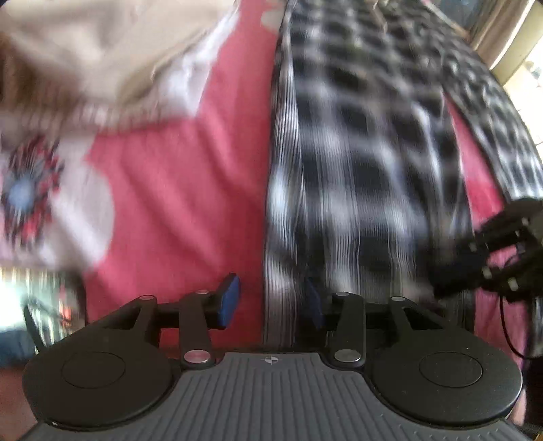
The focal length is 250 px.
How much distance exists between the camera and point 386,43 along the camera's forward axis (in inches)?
11.55

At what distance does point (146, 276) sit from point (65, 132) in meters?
0.16

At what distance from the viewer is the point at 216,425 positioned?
0.04 m

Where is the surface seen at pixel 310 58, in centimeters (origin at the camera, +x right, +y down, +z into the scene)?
(4.3, -18.9, 24.7)

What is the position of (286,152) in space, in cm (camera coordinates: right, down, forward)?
(1.1, -5.6, 19.6)

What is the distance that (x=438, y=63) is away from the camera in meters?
0.30

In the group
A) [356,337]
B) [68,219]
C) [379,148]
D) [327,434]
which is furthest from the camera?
[379,148]

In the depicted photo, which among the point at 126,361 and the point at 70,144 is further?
the point at 70,144

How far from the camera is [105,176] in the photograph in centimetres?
18.1

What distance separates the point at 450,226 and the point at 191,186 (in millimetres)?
242

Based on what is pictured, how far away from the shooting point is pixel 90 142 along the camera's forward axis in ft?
0.59

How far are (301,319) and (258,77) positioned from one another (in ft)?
0.73

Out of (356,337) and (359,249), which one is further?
(359,249)

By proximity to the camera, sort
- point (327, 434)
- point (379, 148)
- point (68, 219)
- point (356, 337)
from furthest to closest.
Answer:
point (379, 148)
point (68, 219)
point (356, 337)
point (327, 434)

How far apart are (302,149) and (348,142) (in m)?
0.05

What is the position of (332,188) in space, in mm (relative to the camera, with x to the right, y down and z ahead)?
(47, -27, 197)

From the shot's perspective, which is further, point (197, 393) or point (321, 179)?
point (321, 179)

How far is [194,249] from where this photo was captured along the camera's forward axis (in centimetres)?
18.3

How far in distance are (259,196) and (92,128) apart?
0.17 m

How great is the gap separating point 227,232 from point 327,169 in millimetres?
95

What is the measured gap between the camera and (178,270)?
17.8 cm

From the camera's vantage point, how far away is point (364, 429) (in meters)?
0.04

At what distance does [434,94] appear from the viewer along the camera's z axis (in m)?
0.27
